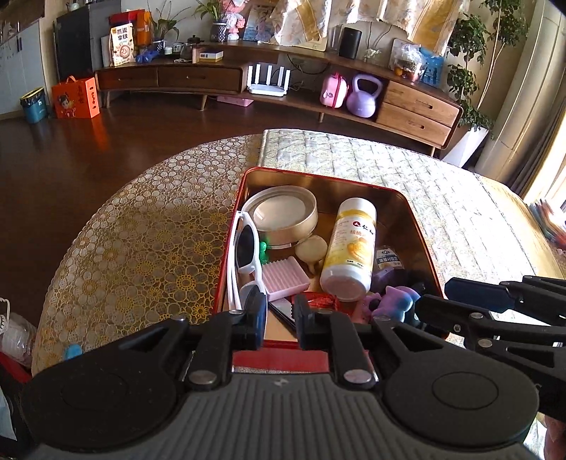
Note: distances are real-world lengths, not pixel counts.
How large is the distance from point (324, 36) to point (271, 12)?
37.5 cm

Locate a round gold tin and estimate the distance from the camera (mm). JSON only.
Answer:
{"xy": [283, 216], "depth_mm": 246}

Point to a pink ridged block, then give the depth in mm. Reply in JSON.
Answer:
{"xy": [285, 278], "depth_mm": 230}

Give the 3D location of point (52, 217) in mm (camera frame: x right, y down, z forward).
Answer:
(-1011, -83, 850)

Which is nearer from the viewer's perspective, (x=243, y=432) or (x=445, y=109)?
(x=243, y=432)

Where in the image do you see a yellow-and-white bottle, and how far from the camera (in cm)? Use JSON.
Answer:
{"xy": [352, 244], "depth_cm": 22.5}

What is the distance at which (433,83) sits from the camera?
1.361 metres

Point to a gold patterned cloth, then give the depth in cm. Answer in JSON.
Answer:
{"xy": [142, 226], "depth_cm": 27.5}

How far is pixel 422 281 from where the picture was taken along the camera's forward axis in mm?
218

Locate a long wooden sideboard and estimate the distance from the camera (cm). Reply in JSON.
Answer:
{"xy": [283, 81], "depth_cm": 147.6}

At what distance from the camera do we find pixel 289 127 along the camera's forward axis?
1.509 metres

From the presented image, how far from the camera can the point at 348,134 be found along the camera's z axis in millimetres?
1540

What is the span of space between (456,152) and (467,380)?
1873mm

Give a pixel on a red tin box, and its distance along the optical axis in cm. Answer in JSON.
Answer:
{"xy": [417, 235], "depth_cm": 24.0}

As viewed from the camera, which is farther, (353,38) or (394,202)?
(353,38)

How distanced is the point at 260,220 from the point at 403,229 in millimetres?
153

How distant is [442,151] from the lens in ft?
4.966

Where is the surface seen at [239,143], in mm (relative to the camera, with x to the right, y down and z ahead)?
(-67, -151, 416)

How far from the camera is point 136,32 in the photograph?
127.4 cm

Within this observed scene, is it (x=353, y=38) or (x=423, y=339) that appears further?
(x=353, y=38)

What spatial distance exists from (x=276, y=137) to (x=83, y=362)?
41.8cm

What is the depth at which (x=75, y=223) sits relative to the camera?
85.5cm

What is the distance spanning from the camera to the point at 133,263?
0.795 ft
